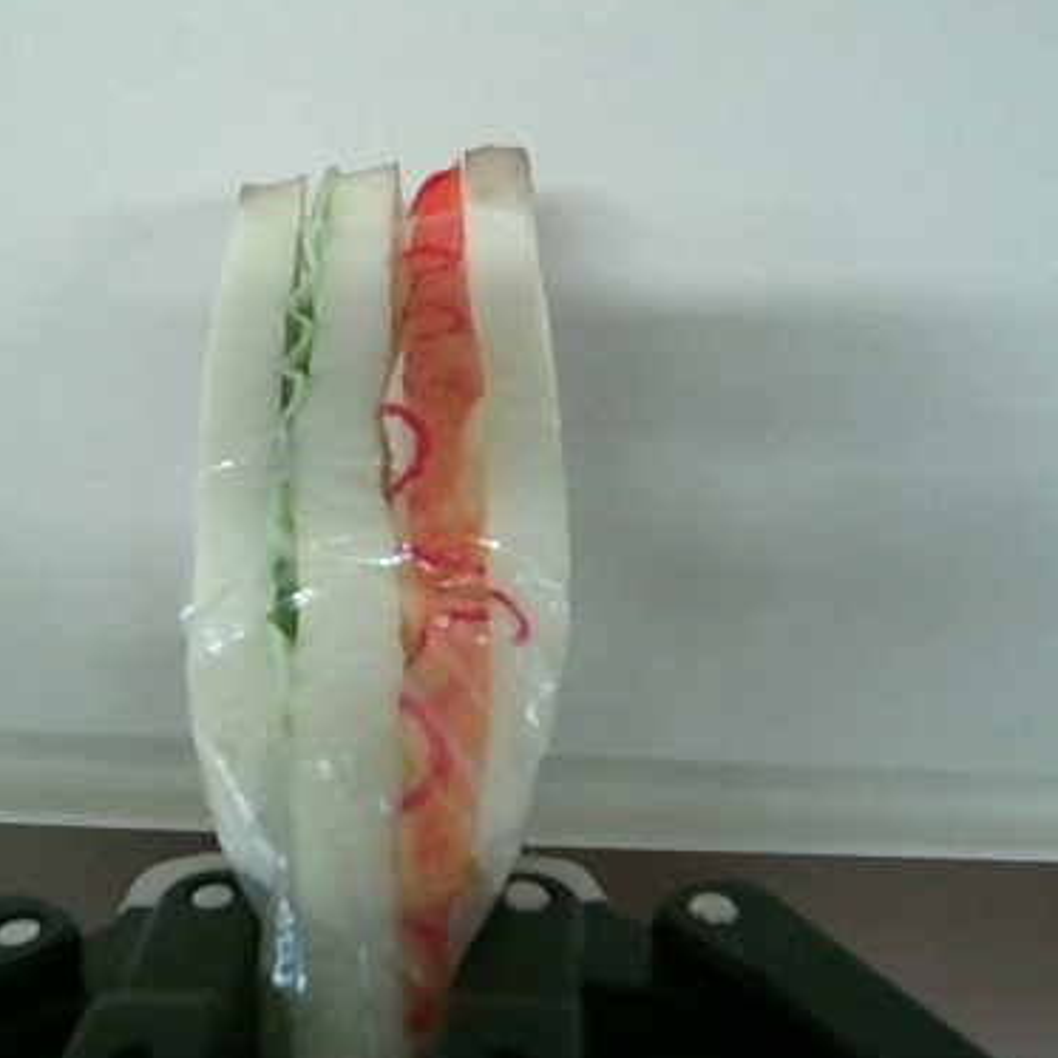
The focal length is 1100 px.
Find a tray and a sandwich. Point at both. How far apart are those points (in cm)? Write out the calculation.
Tray: at (900, 131), depth ≈ 22.3 cm
Sandwich: at (378, 611), depth ≈ 13.0 cm
Gap in the image plane ≈ 13.1 cm
Depth gap = 22.3 - 13.0 = 9.3 cm
Distance = √(gap in the image plane² + depth gap²) = √(13.1² + 9.3²) = 16.1 cm
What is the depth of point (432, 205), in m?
0.17
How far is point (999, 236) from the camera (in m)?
0.23
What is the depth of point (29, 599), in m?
0.25
